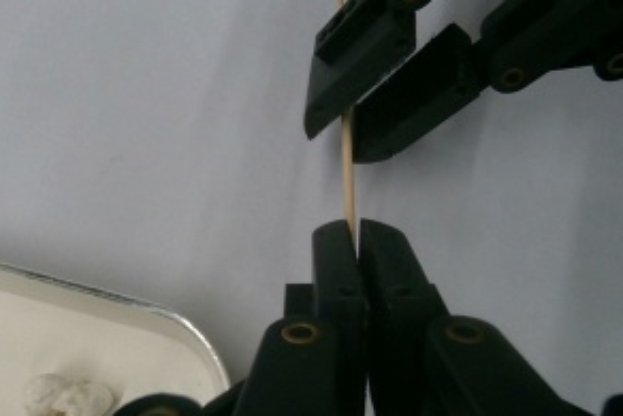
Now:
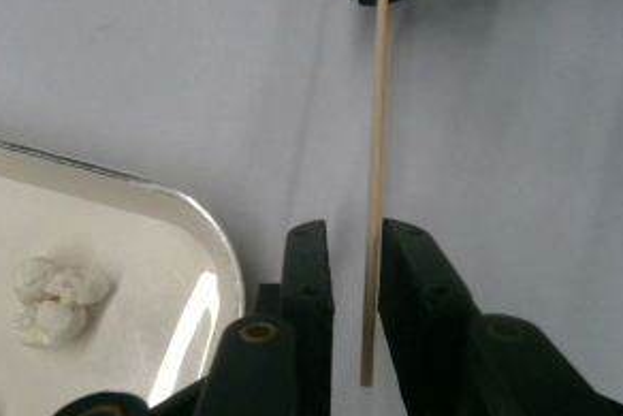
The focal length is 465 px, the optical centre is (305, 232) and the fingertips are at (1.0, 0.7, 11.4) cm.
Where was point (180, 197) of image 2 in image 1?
[176, 319]
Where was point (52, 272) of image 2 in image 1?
[59, 389]
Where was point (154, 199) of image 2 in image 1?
[153, 319]
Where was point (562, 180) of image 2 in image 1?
[535, 283]
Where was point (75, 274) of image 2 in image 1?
[81, 390]
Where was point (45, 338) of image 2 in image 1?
out of view
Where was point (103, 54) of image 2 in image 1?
[113, 183]
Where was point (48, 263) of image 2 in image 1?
[56, 380]
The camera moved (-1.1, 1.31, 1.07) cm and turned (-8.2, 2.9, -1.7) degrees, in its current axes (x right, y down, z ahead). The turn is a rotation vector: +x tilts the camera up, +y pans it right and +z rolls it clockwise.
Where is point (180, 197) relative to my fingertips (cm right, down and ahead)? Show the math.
Match in image 1: (176, 319)
Lens distortion: small
Without the rotation = (176, 319) rotated by (8.2, -2.9, 1.7) degrees = (151, 248)
Disparity in y = 248 - 197 = 51 px
Pixels from centre = 248 - 232 = 16 px
Depth = (focal length · move down - pixels from centre · move ahead) / disparity = (465 · 1.31 - 16 · 1.07) / 51 = (609.15 - 17.12) / 51 = 592.03 / 51 = 11.6 cm
Right of the camera = (x - centre x) · depth / focal length = (180 - 305) · 11.6 / 465 = -3.1 cm
Down from the camera = (y - centre y) · depth / focal length = (197 - 232) · 11.6 / 465 = -0.9 cm
From the fingertips = (right, down, depth) - fingertips = (-3.1, -0.9, 11.6) - (1.0, 0.7, 11.4) = (-4.1, -1.6, 0.2) cm
Between the fingers? maybe
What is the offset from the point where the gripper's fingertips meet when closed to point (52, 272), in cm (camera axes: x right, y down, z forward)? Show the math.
Match in image 1: (59, 389)
Lens distortion: small
Without the rotation = (59, 389) rotated by (8.2, -2.9, 1.7) degrees = (34, 314)
Disparity in y = 314 - 272 = 42 px
Pixels from centre = 314 - 232 = 82 px
Depth = (focal length · move down - pixels from centre · move ahead) / disparity = (465 · 1.31 - 82 · 1.07) / 42 = (609.15 - 87.74) / 42 = 521.41 / 42 = 12.4 cm
Right of the camera = (x - centre x) · depth / focal length = (52 - 305) · 12.4 / 465 = -6.7 cm
Down from the camera = (y - centre y) · depth / focal length = (272 - 232) · 12.4 / 465 = 1.1 cm
From the fingertips = (right, down, depth) - fingertips = (-6.7, 1.1, 12.4) - (1.0, 0.7, 11.4) = (-7.7, 0.4, 1.0) cm
Between the fingers? no
